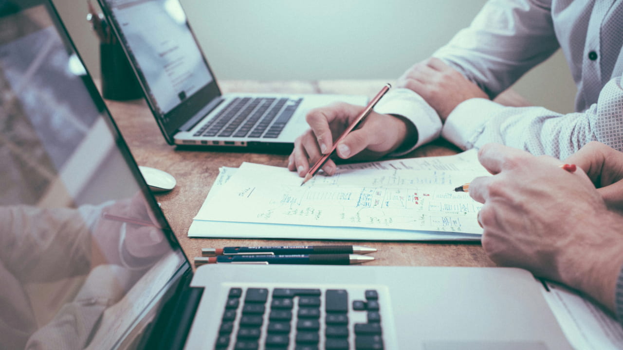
Figure out the length of the pen at (286, 259). (in millimetres) No need to be exact. Don't use digits.
one hundred forty-five millimetres
Quick one: depth of the pencil at (561, 166)? (in millimetres) No need to be exact. Don't use digits.
three hundred fifty-one millimetres
Out of the pen at (286, 259) and the rose gold pencil at (346, 132), which one is the farther away?
the rose gold pencil
